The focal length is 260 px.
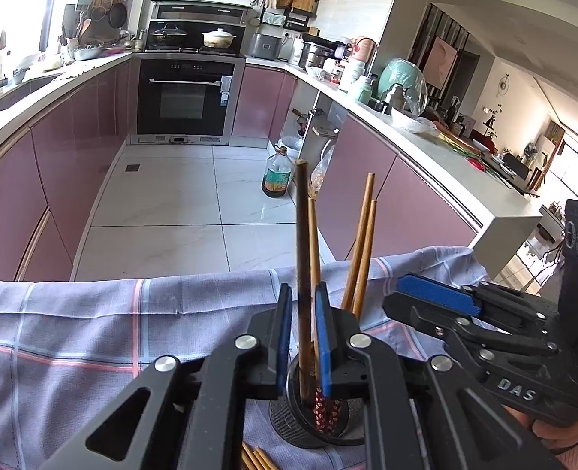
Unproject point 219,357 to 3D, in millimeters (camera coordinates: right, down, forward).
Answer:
(-21, 37, 71)

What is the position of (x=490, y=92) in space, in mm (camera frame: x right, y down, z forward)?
(3440, -2428, 3023)

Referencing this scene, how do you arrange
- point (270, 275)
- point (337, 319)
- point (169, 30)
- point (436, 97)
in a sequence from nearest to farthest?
point (337, 319) → point (270, 275) → point (169, 30) → point (436, 97)

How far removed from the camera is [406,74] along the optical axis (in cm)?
121.7

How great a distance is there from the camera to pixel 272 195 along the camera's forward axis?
1.792 metres

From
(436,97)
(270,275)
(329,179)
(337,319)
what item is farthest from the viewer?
(436,97)

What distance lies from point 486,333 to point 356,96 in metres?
1.402

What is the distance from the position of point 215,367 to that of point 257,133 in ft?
7.787

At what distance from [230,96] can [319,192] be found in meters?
1.201

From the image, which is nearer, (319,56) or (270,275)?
(270,275)

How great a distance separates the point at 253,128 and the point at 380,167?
1560 millimetres

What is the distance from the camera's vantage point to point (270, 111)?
210.6 cm

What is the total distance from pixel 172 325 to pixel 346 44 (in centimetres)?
187.2

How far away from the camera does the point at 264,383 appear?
0.066 meters

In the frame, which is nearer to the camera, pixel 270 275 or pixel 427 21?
pixel 270 275

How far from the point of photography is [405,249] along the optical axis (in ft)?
2.807

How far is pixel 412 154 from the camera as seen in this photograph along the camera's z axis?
0.777m

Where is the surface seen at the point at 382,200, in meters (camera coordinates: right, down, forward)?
(0.355, -0.131, 0.957)

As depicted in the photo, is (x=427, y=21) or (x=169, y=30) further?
(x=427, y=21)

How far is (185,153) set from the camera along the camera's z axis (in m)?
1.983

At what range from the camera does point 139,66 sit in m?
1.474

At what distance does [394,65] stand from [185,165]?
5.300 feet

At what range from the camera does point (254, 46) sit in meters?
1.752
